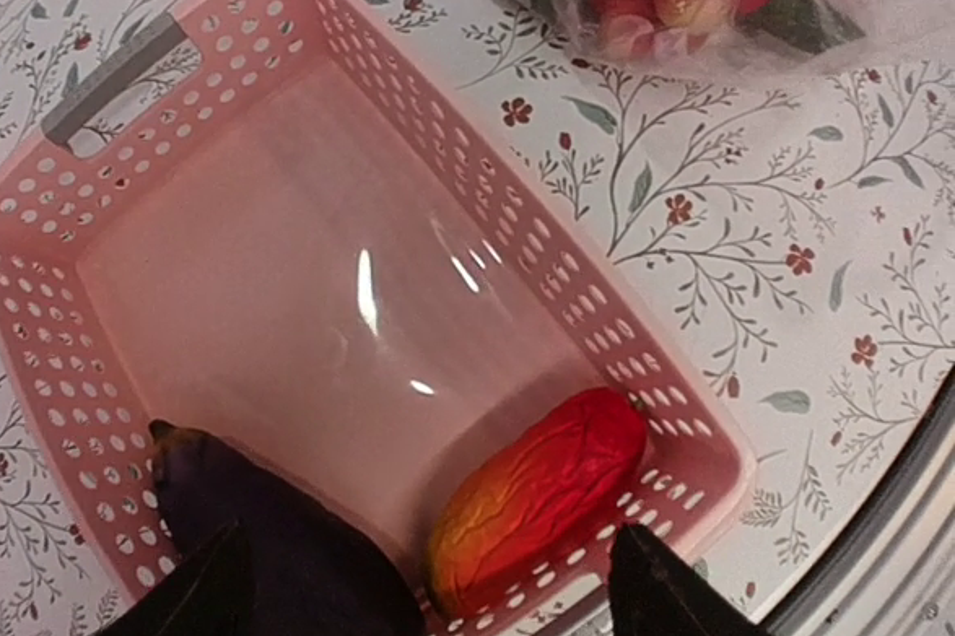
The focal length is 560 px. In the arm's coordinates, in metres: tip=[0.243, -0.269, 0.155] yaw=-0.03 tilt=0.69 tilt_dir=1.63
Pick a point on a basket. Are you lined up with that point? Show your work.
Basket: at (301, 264)
Going straight down, the gripper lands at: (457, 468)
Error right in the picture ≈ -0.074 m
Error up in the picture ≈ 0.095 m
Picture right, in the arm's axes = (cos(yaw), sin(yaw)) = (cos(-0.03), sin(-0.03)) = (1.000, -0.030)
Picture up, in the arm's axes = (-sin(yaw), cos(yaw)) = (0.030, 1.000)
Move = error right × picture right + error up × picture up = -0.074 × (1.000, -0.030) + 0.095 × (0.030, 1.000) = (-0.071, 0.097) m
Goal = tip + move = (0.243, -0.269) + (-0.071, 0.097) = (0.172, -0.172) m
Distance to move = √((-0.071)² + 0.097²) = 0.120 m
Lined up (within 0.02 m)? 0.120 ≥ 0.02, so no
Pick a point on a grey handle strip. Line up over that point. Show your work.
Grey handle strip: at (150, 44)
Going straight down, the gripper lands at: (457, 468)
Error right in the picture ≈ -0.127 m
Error up in the picture ≈ 0.175 m
Picture right, in the arm's axes = (cos(yaw), sin(yaw)) = (cos(-0.03), sin(-0.03)) = (1.000, -0.030)
Picture up, in the arm's axes = (-sin(yaw), cos(yaw)) = (0.030, 1.000)
Move = error right × picture right + error up × picture up = -0.127 × (1.000, -0.030) + 0.175 × (0.030, 1.000) = (-0.122, 0.179) m
Goal = tip + move = (0.243, -0.269) + (-0.122, 0.179) = (0.121, -0.090) m
Distance to move = √((-0.122)² + 0.179²) = 0.217 m
Lined up to begin with (within 0.02 m)? 0.217 ≥ 0.02, so no
